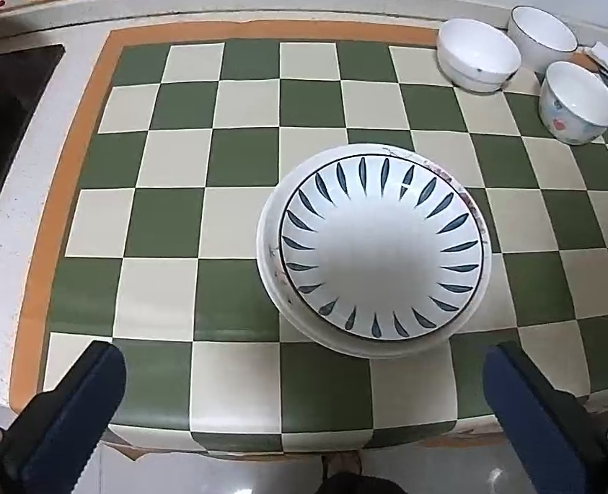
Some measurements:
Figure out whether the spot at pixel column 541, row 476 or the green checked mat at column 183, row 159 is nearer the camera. The spot at pixel column 541, row 476.
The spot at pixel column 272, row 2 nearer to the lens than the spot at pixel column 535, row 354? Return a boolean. False
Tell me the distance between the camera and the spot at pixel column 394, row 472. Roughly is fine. 1.06 meters.
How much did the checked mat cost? I can't tell the mat's price from the photo.
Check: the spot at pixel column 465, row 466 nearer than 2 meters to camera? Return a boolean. True
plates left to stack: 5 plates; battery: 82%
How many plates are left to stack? 5 plates
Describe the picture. A plate with a leaf-like pattern sits on a green-and-cream checked mat, with white bowls or cups at the upper right and two gripper fingers at the lower edges.
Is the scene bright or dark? Brightly lit.
